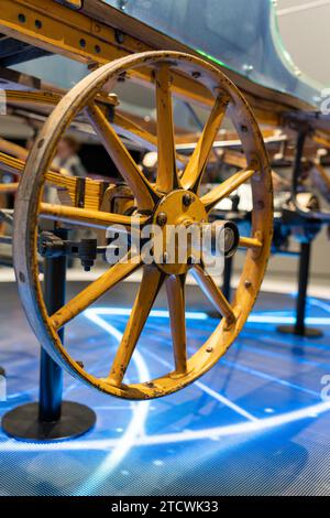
- Which one is more distant from the lens: the yellow wooden spoke at 165,132 or the stand base plate at 303,333?
- the stand base plate
- Looking at this photo, what's the depth of the black metal stand at 301,299 (feet)?
- 10.2 feet
- What is the distance between the yellow wooden spoke at 165,132 and point 84,49, measured point to point (feet)?
- 1.0 feet
- In this picture, how far from the camera is point 37,36 (feet)?
- 5.9 feet
